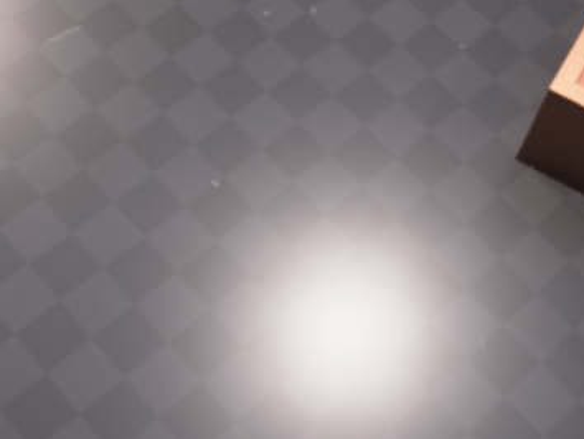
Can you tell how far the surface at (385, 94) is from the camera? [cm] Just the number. 35.3
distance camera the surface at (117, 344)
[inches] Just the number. 12.2
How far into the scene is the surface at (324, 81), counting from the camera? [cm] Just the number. 35.6
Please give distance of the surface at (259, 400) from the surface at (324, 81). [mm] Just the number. 134
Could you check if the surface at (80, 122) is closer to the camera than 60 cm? yes
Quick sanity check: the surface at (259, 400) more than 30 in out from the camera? no
